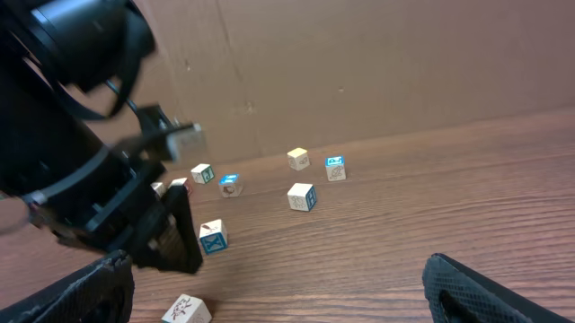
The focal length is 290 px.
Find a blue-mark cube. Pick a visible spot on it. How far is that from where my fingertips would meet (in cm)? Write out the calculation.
Where the fingertips would meet: pixel (284, 267), depth ≈ 9.5 cm
Blue-mark cube: pixel (212, 229), depth ≈ 39.7 cm
Ahead = object depth - fingertip depth = 39.7 - 9.5 = 30.2 cm
Right of the fingertips ≈ -9.9 cm
Down from the fingertips ≈ 5.9 cm
Total distance = sqrt(ahead^2 + right^2 + down^2) = sqrt(30.2^2 + (-9.9)^2 + 5.9^2) = 32.3 cm
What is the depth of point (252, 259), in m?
0.37
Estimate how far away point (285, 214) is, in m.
0.44
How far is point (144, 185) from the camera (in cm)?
20.3
